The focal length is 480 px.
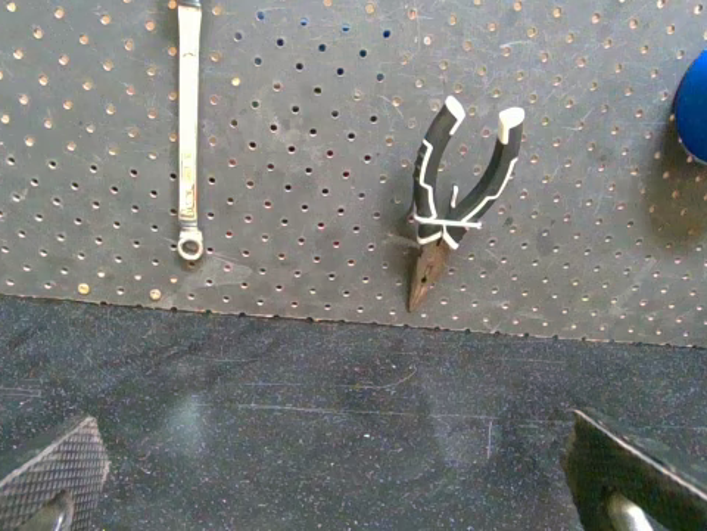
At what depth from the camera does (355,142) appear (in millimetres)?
321

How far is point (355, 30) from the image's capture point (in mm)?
292

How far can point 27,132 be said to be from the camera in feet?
0.954

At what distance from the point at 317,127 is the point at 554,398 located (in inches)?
9.82

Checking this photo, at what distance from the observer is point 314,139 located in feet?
1.037

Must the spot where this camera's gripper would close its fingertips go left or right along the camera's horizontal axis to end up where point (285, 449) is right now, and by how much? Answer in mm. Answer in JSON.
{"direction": "left", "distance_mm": 33}

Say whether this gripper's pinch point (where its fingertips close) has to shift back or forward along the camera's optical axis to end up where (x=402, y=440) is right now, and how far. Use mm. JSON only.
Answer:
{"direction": "forward", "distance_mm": 193}

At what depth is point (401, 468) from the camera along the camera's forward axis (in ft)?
0.893

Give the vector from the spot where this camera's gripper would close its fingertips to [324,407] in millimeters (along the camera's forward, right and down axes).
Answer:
(204, -13, 54)

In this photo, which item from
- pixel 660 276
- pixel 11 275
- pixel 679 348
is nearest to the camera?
pixel 11 275

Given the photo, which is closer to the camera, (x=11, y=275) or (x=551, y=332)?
(x=11, y=275)

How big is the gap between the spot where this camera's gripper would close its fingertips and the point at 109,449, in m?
0.206

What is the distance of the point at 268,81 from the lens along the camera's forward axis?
0.298 m

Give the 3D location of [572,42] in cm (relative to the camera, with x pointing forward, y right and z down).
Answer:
(31.0, 13.8, -14.2)

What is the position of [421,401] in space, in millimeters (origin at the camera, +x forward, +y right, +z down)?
(320, 45, 90)

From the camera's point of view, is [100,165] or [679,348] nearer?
[100,165]

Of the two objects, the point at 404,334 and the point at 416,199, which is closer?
the point at 416,199

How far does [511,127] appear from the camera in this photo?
0.277 meters

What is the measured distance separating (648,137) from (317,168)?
23.0 centimetres

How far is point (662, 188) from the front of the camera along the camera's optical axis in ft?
1.180

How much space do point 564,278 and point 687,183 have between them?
0.106m

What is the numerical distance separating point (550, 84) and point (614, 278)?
16.4 cm

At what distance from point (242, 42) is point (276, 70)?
26 millimetres

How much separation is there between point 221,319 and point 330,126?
16.2 centimetres

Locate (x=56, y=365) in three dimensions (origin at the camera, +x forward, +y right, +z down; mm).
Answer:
(290, -189, 63)

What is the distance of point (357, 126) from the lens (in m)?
0.316

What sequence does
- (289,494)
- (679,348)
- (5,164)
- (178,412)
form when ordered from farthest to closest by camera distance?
(679,348), (5,164), (178,412), (289,494)
